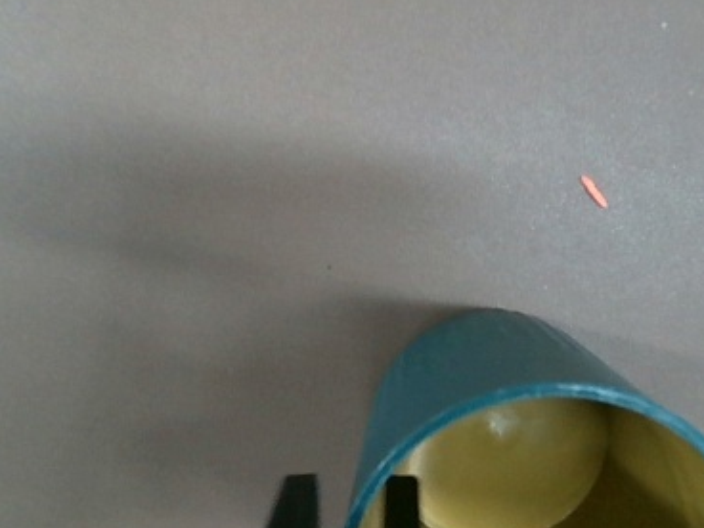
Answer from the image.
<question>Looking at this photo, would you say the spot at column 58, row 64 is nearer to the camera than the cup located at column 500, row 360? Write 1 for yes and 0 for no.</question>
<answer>0</answer>
